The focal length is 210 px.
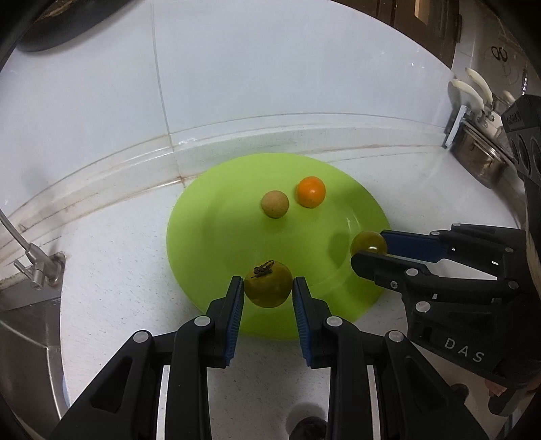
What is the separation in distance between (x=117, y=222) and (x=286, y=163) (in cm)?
22.4

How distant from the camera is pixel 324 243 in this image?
192mm

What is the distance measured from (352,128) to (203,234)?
28.5 centimetres

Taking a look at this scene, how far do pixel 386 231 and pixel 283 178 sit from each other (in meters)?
0.14

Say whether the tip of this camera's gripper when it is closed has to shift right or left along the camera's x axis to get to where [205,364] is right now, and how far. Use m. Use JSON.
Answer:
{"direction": "left", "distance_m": 0.022}

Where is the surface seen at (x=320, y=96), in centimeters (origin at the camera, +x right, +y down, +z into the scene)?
(7.5, -19.0, 24.8)

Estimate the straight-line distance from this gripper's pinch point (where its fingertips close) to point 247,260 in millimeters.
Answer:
51

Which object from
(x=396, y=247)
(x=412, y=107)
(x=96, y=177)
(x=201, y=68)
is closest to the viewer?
(x=396, y=247)

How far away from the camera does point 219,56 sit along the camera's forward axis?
0.535 feet

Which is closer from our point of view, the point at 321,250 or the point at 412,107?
the point at 321,250

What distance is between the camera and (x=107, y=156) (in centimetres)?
19.0

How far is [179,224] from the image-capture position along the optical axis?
0.18 metres

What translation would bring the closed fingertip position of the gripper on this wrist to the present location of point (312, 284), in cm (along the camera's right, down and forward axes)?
(3.7, 1.1, 3.5)

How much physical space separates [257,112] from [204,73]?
8.8 cm

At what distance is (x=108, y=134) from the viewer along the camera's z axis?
6.77 inches

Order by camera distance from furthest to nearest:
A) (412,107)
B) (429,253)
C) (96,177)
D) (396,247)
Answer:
(412,107) → (96,177) → (396,247) → (429,253)

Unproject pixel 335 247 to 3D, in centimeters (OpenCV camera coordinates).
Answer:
(6.4, 1.7, 18.9)

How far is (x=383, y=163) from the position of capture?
30.8 centimetres

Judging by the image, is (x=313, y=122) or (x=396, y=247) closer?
(x=396, y=247)

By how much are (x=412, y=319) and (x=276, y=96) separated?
270mm

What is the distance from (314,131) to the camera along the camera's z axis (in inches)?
10.86

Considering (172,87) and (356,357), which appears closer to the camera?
(356,357)

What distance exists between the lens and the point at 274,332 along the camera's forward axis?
128 mm

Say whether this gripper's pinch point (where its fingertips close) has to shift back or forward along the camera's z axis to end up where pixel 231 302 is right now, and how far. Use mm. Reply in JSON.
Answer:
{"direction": "back", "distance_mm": 41}

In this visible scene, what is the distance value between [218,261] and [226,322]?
0.10 m

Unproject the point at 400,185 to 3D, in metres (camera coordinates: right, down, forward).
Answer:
(0.207, -0.069, 0.272)

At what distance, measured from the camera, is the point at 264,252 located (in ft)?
0.60
